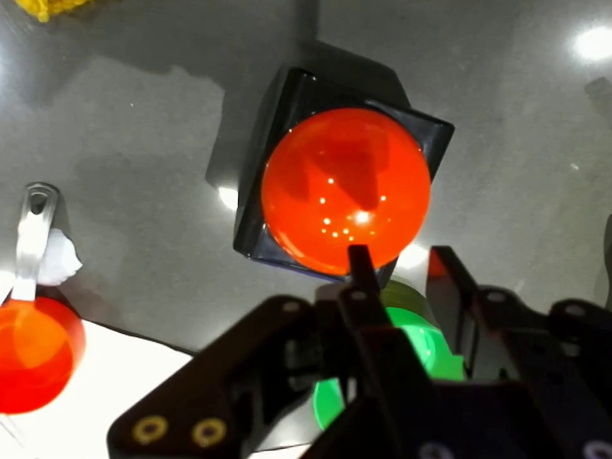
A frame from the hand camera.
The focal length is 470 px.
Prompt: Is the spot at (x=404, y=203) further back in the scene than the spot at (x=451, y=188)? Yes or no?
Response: No

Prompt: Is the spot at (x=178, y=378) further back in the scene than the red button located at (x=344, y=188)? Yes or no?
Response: No

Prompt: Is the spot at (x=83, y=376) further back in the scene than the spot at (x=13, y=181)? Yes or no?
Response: Yes

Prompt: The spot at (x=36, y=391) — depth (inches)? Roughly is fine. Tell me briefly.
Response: 13 in.

